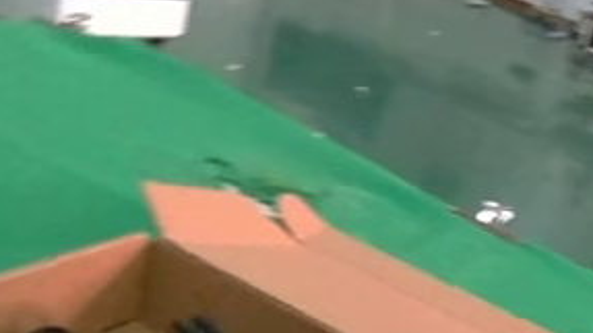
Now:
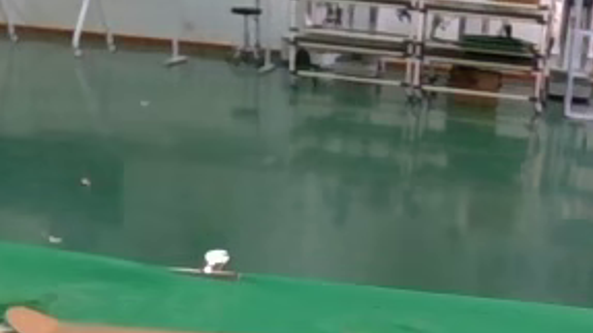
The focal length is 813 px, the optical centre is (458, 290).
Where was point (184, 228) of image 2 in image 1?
[428, 162]
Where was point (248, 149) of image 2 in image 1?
[515, 108]
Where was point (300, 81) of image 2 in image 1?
[585, 57]
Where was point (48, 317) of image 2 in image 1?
[318, 216]
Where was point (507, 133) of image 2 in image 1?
out of view
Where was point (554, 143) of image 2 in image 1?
out of view
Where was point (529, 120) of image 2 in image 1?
out of view
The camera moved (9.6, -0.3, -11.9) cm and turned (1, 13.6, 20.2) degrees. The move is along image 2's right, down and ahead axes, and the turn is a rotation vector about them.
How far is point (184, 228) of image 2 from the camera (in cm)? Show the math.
In image 1: (428, 162)
Lens distortion: small
With the camera's turn undone = (428, 162) rotated by (-1, -13.6, -20.2) degrees = (191, 225)
Disparity in x = 191 − 184 = 7 px, too small to triangulate
Depth ≈ 348.8 cm
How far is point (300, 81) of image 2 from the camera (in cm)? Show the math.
In image 1: (585, 57)
Lens distortion: small
With the camera's turn undone = (585, 57) rotated by (-1, -13.6, -20.2) degrees = (309, 76)
Disparity in x = 309 − 300 = 9 px, too small to triangulate
Depth ≈ 660.6 cm
